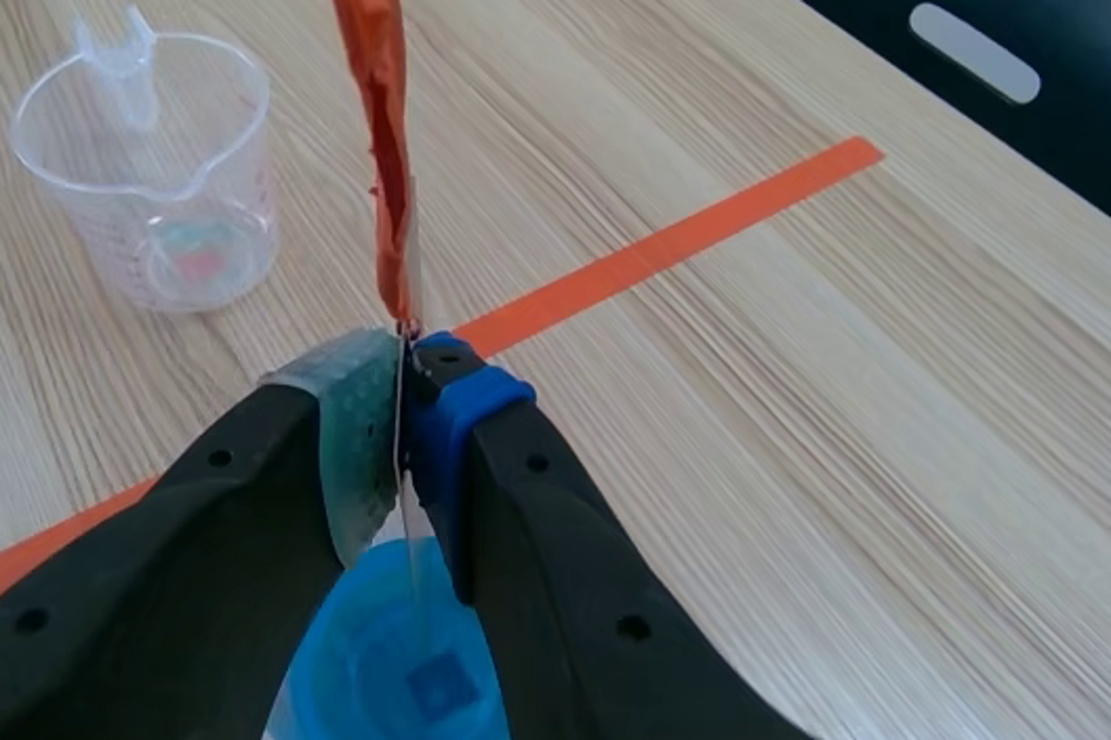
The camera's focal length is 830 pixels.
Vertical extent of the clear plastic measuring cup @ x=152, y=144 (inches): 3.5
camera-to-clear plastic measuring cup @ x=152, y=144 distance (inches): 14.2
